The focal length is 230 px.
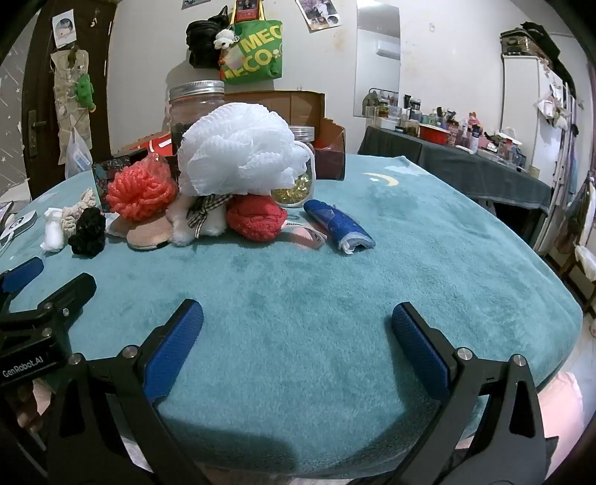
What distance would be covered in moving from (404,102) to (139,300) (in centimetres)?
157.4

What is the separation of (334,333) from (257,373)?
4.0cm

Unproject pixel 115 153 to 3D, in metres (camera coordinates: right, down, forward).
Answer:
(-1.361, -0.638, 1.247)

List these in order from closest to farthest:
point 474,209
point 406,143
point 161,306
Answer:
point 161,306 → point 474,209 → point 406,143

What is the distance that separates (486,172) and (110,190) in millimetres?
1163

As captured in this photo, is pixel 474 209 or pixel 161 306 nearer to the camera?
pixel 161 306

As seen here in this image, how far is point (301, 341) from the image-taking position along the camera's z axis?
97mm

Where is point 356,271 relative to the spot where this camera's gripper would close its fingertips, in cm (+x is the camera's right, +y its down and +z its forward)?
(3.7, -1.5, 1.2)

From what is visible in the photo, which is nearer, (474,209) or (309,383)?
(309,383)

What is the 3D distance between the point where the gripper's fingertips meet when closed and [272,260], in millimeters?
34

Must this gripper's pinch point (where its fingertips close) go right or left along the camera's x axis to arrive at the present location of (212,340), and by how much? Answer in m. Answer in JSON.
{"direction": "left", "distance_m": 0.040}

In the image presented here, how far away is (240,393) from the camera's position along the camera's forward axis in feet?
0.242

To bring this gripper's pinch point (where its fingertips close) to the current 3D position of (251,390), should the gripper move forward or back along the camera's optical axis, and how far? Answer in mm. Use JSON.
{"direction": "back", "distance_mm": 54}

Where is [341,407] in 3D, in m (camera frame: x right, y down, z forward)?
(0.017, 0.065, 0.069)

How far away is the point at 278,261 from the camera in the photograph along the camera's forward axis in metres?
0.149

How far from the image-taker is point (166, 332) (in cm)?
7.5

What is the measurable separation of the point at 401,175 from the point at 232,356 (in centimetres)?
38.4

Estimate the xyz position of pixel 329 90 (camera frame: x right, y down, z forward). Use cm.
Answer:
(19.4, -86.5, 114.0)

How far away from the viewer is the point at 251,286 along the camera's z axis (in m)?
0.128

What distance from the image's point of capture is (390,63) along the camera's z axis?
3.363ft

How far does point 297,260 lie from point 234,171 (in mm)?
69

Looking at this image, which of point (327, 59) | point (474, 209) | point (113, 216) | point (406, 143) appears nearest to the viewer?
point (113, 216)

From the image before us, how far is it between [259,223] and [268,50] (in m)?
1.169

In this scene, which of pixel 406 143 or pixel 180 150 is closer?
pixel 180 150

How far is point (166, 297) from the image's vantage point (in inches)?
4.53

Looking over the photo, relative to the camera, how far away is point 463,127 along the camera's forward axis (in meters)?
1.027

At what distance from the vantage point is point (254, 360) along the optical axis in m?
0.087
